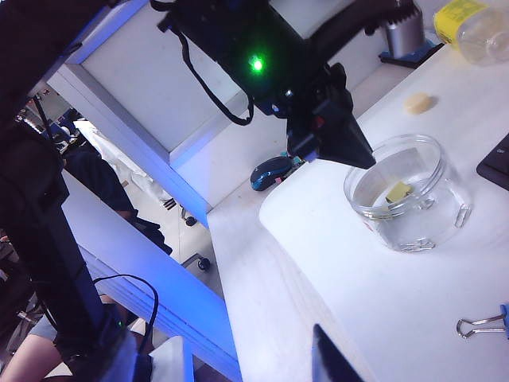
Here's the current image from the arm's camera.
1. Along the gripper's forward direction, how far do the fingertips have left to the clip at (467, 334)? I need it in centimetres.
I'd say 11.3cm.
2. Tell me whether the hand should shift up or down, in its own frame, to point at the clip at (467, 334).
Go down.
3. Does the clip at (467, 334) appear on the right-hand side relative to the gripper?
Yep
